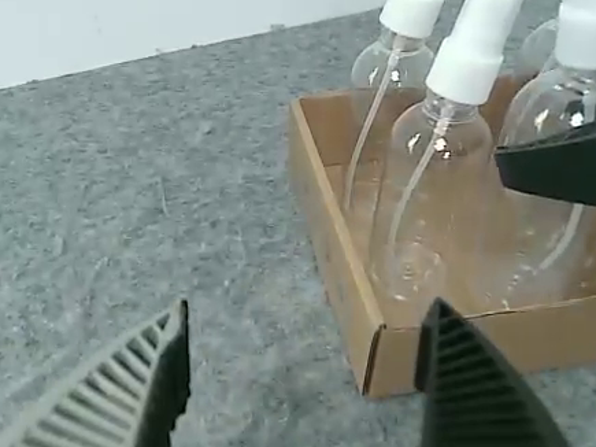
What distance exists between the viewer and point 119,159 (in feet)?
1.470

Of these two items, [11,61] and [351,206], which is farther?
[11,61]

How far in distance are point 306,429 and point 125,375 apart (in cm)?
20.3

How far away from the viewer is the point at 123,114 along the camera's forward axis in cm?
49.6

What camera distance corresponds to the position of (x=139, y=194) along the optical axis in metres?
0.418

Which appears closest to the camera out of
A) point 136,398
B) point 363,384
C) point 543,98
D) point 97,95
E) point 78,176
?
point 136,398

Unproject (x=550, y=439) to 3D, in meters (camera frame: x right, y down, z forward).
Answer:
(0.038, 0.033, 0.097)

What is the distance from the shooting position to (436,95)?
10.28 inches

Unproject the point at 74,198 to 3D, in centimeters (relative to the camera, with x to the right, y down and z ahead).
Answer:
(-15.4, -1.7, 41.7)

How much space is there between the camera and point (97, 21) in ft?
1.744

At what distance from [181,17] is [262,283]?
31.5cm

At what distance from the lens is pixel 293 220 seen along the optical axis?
396 millimetres

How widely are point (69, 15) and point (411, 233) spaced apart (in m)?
0.374

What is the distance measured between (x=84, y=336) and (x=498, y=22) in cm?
25.1

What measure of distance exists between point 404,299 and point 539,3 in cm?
42.5

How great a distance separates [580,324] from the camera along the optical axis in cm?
28.5

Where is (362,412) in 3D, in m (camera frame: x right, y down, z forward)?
(0.030, 0.089, 0.296)

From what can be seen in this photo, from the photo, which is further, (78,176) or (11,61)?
(11,61)

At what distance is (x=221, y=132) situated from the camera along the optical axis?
474mm

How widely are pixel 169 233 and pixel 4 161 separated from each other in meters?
0.160

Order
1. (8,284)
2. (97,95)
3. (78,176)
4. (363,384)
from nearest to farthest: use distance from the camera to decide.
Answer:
(363,384) → (8,284) → (78,176) → (97,95)

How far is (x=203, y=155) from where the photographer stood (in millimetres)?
451
